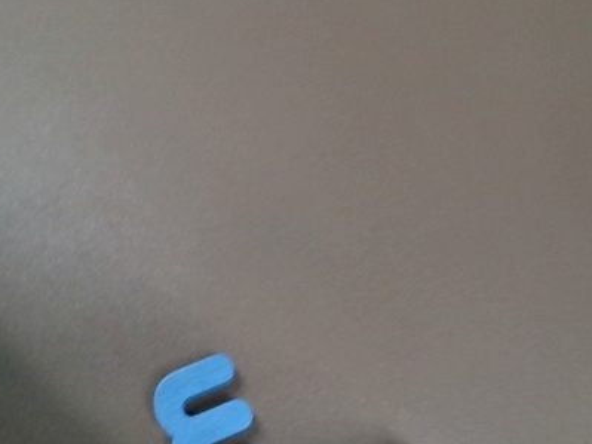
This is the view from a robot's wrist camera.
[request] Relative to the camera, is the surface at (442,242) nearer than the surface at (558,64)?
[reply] Yes
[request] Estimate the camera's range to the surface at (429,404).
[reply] Approx. 16.6 centimetres
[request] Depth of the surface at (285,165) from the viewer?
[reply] Approx. 19.2 centimetres
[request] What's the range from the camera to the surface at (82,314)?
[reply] Approx. 16.9 centimetres
